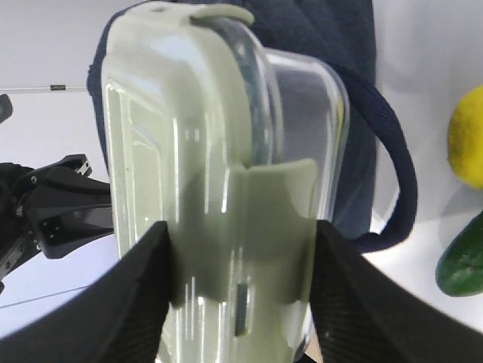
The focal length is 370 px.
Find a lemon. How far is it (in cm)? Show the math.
Location: (465, 130)
Edges: (465, 94), (465, 182)
Size in pixels = 182 - 94 = 88 px
Real size ~ 5.7 cm
Distance from the camera = focal length * real size / size in pixels = 370 * 5.7 / 88 = 24.0 cm
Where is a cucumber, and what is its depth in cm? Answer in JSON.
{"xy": [460, 265], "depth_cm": 25.1}
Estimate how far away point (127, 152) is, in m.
0.14
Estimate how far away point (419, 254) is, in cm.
33.5
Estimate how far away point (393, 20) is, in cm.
32.3
